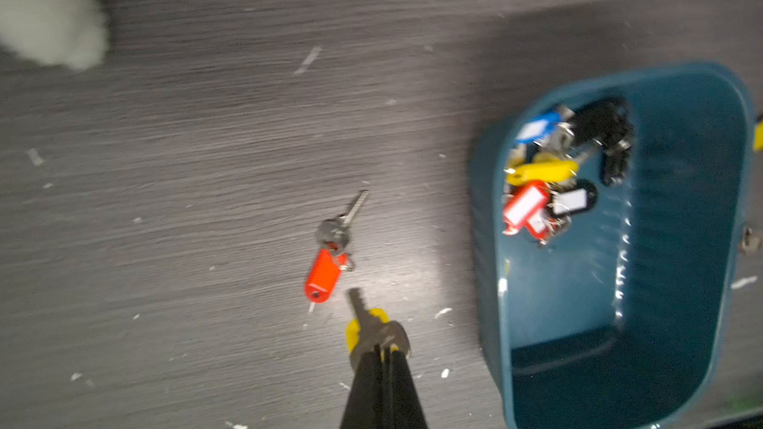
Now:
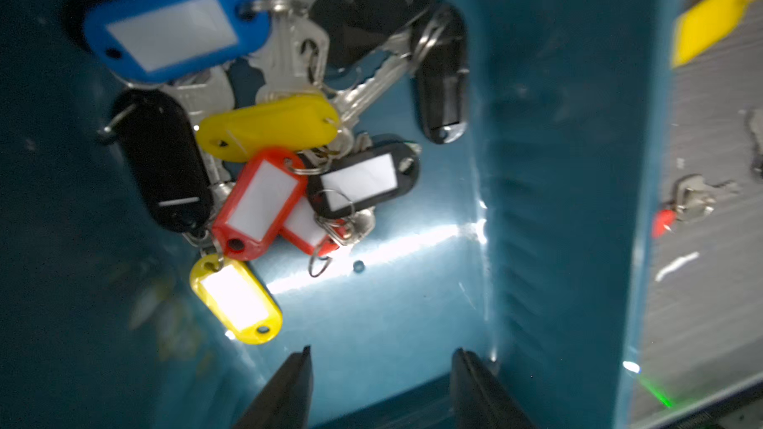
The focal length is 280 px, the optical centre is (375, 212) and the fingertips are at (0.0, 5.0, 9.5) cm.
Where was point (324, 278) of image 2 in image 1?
[535, 252]
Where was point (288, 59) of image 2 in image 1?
[554, 142]
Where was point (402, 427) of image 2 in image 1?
[555, 364]
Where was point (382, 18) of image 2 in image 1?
[598, 128]
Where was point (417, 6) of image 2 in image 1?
[616, 124]
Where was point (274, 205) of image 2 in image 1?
[528, 208]
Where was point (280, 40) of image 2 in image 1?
[554, 135]
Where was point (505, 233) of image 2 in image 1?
[639, 240]
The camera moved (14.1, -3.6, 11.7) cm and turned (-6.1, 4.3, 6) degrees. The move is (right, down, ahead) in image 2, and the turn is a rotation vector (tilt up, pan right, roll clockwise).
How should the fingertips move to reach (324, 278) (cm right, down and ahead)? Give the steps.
Match in image 1: (535, 252)
Lens distortion: small
Corrected for the turn = (535, 252) rotated by (6.1, -4.3, -6) degrees = (509, 206)
Shift in x = 509 - 324 = 185 px
Pixels from centre = 509 - 375 = 134 px
Depth = (focal length * move right - pixels from centre * move ahead) / shift = (280 * 14.1 - 134 * 11.7) / 185 = (3948 - 1567.8) / 185 = 2380.2 / 185 = 12.9 cm
Right of the camera: about -2.3 cm
Down from the camera: about 2.8 cm
Offset = (right, down, depth) - fingertips = (-2.3, 2.8, 12.9) - (0.0, 5.0, 9.5) = (-2.3, -2.2, 3.4) cm
Is that point where the fingertips would close? no
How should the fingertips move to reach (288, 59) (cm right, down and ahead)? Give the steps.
Match in image 1: (554, 142)
Lens distortion: small
Corrected for the turn = (554, 142) rotated by (6.1, -4.3, -6) degrees = (522, 96)
Shift in x = 522 - 288 = 234 px
Pixels from centre = 522 - 375 = 147 px
Depth = (focal length * move right - pixels from centre * move ahead) / shift = (280 * 14.1 - 147 * 11.7) / 234 = (3948 - 1719.9) / 234 = 2228.1 / 234 = 9.5 cm
Right of the camera: about -3.0 cm
Down from the camera: about -4.9 cm
Offset = (right, down, depth) - fingertips = (-3.0, -4.9, 9.5) - (0.0, 5.0, 9.5) = (-3.0, -9.9, 0.0) cm
Is that point where the fingertips would close? no
